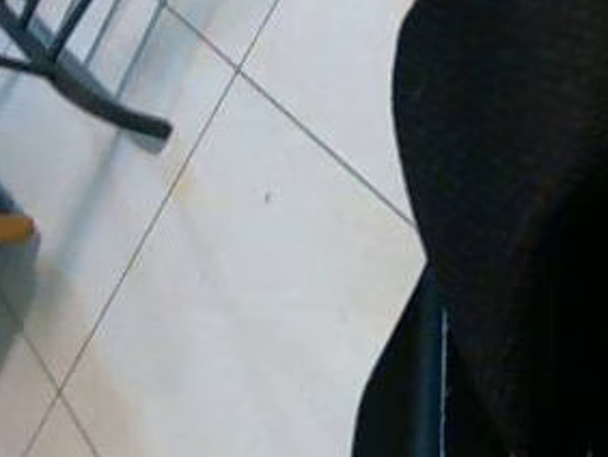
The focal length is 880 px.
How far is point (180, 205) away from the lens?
1182 millimetres

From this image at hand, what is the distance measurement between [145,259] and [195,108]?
0.21 meters

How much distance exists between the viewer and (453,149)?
0.214ft

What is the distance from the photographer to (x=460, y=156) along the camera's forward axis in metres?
0.07

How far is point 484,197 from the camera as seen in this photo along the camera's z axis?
0.06m

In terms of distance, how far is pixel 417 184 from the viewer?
0.07m

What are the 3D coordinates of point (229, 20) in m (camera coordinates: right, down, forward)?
(-0.098, -0.279, 1.164)

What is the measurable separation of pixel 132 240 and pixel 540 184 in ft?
3.95

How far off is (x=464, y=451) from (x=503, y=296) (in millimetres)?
13

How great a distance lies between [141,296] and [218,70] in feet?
1.03

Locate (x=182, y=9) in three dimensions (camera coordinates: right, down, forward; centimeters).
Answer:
(-17.0, -30.9, 123.5)

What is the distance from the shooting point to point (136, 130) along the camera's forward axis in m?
1.19

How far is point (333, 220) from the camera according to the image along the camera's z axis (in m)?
1.01

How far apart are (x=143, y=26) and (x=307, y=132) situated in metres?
0.38

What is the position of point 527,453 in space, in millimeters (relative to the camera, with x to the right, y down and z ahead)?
(17, 17, 68)

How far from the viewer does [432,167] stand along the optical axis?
0.07 m

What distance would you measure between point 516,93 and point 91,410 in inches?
49.10

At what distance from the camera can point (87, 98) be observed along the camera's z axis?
1174 mm
